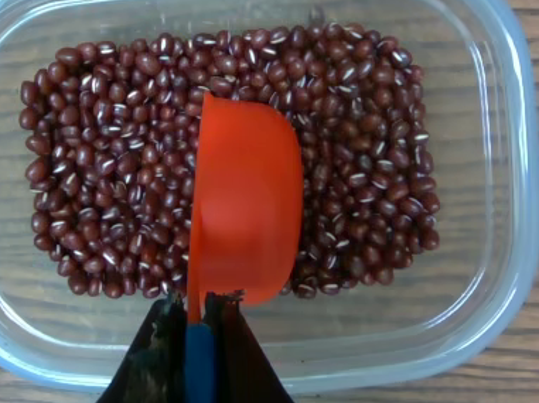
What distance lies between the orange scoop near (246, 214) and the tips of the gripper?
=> 2.9 centimeters
